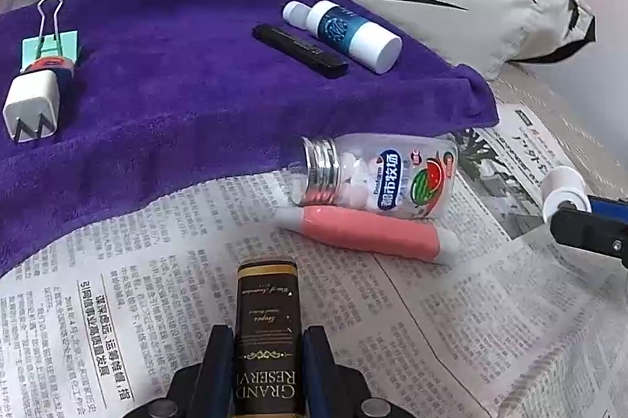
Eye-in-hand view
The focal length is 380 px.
Prompt: Could you tell me how far apart the purple towel @ (175,100) and the pink tube @ (341,227) really are?
Response: 4.7 inches

Prompt: What width must the gripper clear to close on the pink tube @ (341,227)?
Response: 0.7 inches

Prompt: Which is nearer to the camera, would you say: the blue-labelled white bottle @ (341,29) or the pink tube @ (341,227)?
Response: The pink tube

